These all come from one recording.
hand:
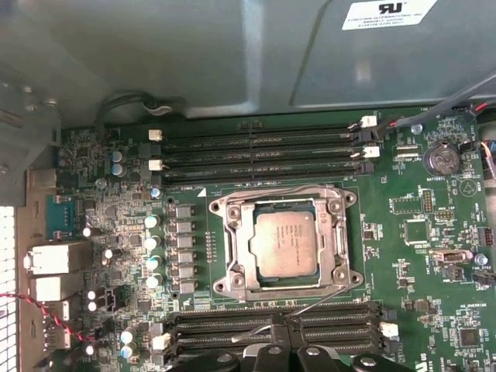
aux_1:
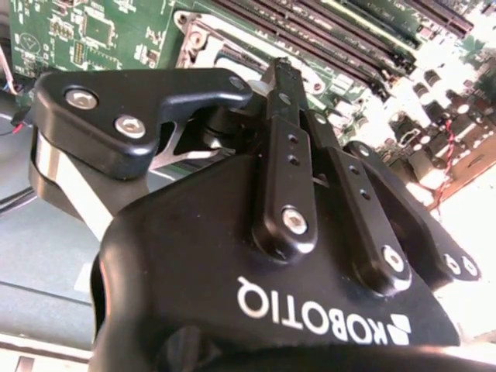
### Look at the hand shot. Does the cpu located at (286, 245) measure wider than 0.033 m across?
Yes.

